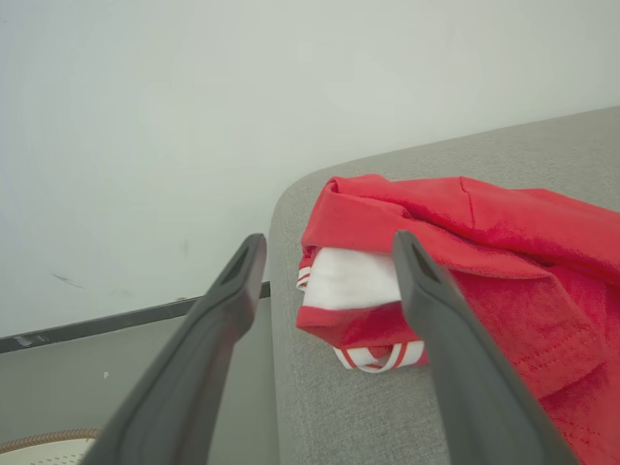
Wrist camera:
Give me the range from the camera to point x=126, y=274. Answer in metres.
I'd estimate 0.681 metres.
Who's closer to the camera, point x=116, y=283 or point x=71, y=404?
Point x=71, y=404 is closest.
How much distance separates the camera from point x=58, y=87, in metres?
Somewhere near 0.427 metres.
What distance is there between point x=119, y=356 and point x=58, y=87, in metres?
Roughly 0.506 metres in a straight line.
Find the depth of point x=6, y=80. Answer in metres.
The depth is 0.414 metres.
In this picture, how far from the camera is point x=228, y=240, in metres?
It's about 0.642 metres away.
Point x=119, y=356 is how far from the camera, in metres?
0.649 metres from the camera.
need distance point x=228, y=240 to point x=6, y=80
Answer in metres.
Estimated: 0.404 metres.
